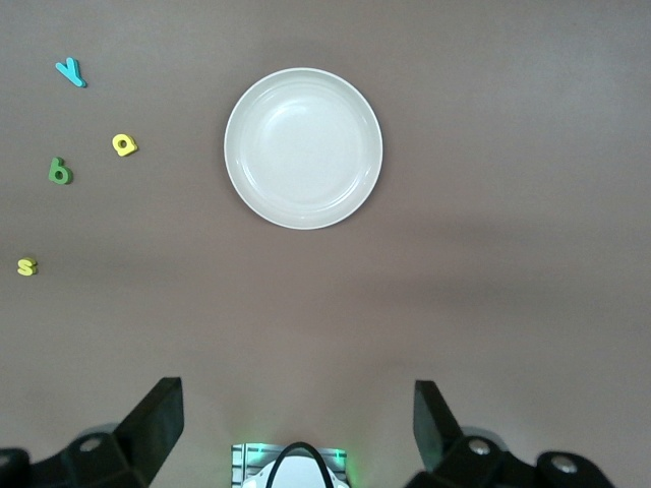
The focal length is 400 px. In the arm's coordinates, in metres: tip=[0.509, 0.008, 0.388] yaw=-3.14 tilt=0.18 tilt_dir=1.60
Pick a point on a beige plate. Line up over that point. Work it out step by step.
Beige plate: pixel (303, 149)
Spot straight below the gripper: (315, 208)
Gap right in the picture ~ -0.014 m
Gap up in the picture ~ 0.077 m
Picture right, in the arm's axes = (cos(yaw), sin(yaw)) = (cos(-3.14), sin(-3.14)) = (-1.000, -0.002)
Picture up, in the arm's axes = (-sin(yaw), cos(yaw)) = (0.002, -1.000)
Move = gap right * picture right + gap up * picture up = -0.014 * (-1.000, -0.002) + 0.077 * (0.002, -1.000) = (0.014, -0.077) m
New position = tip + move = (0.509, 0.008) + (0.014, -0.077) = (0.523, -0.069) m
Distance to move = sqrt(0.014**2 + (-0.077)**2) = 0.078 m
Lined up to begin with (within 0.02 m)? 0.078 >= 0.02, so no
